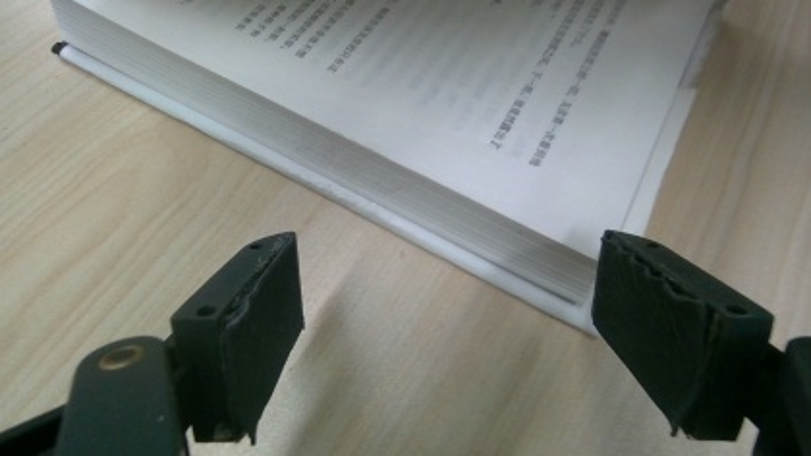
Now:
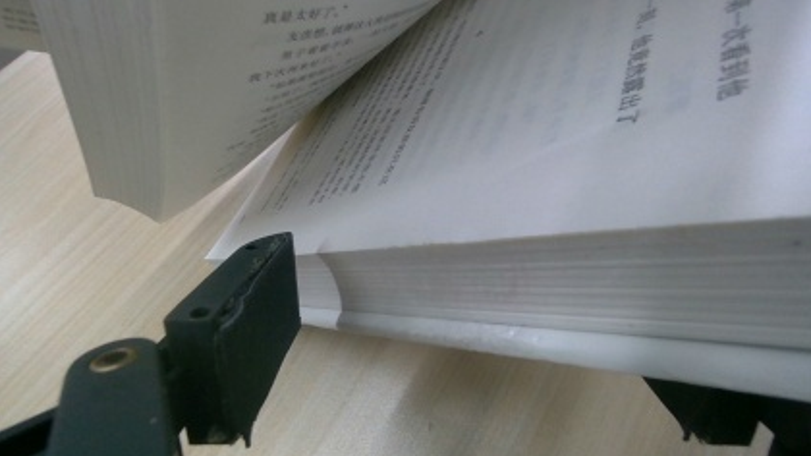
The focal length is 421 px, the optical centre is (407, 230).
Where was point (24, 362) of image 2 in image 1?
out of view
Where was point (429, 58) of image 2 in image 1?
out of view
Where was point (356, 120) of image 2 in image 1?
out of view
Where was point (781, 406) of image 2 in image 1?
on the gripper
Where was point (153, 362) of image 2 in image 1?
on the gripper
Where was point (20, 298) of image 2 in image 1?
out of view
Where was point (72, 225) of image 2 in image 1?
out of view
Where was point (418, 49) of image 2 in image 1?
out of view
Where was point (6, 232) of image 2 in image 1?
out of view
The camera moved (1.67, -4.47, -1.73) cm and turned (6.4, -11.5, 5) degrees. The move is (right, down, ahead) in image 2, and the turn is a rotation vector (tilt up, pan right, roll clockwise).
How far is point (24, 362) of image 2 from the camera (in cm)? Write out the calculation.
Match in image 1: out of view, so can't triangulate
Estimated depth ≈ 19.0 cm
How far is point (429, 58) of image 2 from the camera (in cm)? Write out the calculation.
Match in image 1: out of view, so can't triangulate
Estimated depth ≈ 14.6 cm
